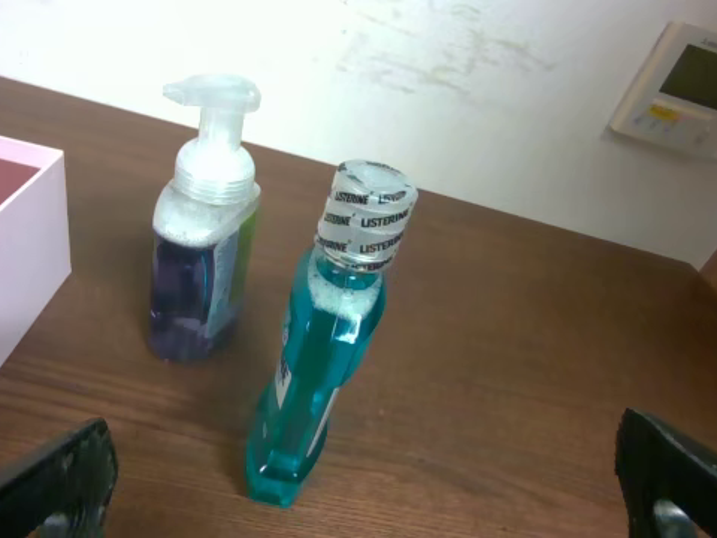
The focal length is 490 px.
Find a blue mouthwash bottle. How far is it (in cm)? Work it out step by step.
Location: (329, 351)
Endpoints: (283, 322), (368, 346)
Size in the image = sqrt((368 - 283)**2 + (346 - 322)**2) = 88 px
Real size ~ 3.6 cm
Depth = focal length * real size / size in the image = 490 * 3.6 / 88 = 20.0 cm
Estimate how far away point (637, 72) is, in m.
0.551
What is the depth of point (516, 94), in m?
0.566
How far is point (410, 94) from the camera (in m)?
0.567
